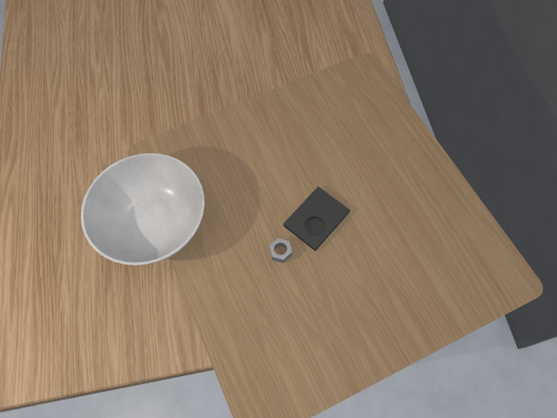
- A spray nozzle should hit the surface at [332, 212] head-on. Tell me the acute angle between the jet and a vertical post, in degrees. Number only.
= 0
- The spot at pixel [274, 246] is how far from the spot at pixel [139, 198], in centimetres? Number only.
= 19.4
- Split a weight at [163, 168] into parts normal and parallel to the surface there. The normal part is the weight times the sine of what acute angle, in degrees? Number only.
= 28
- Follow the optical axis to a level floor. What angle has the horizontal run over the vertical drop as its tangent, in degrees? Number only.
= 25
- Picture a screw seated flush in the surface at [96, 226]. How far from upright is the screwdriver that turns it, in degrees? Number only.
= 62
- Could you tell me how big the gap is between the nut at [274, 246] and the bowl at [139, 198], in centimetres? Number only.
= 9.0
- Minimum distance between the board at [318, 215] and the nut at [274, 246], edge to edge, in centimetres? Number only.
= 1.5
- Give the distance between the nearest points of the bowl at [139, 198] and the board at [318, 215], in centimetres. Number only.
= 10.4
